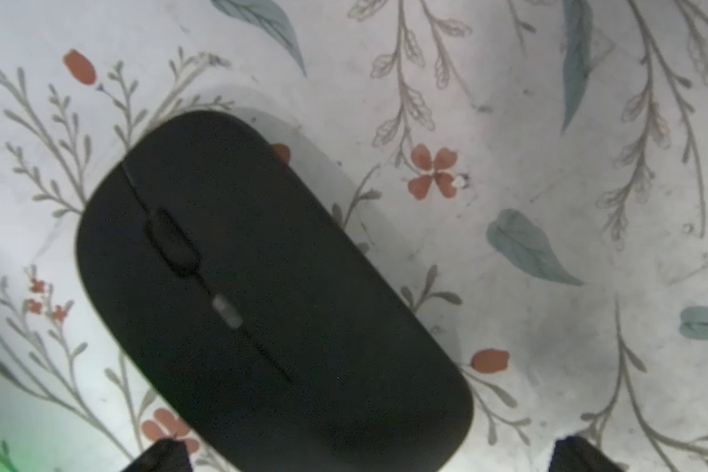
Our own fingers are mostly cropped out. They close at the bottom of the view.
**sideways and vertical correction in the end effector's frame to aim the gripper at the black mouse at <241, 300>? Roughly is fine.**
Left: 3 centimetres, up: 4 centimetres

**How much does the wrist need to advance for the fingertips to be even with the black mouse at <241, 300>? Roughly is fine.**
1 centimetre

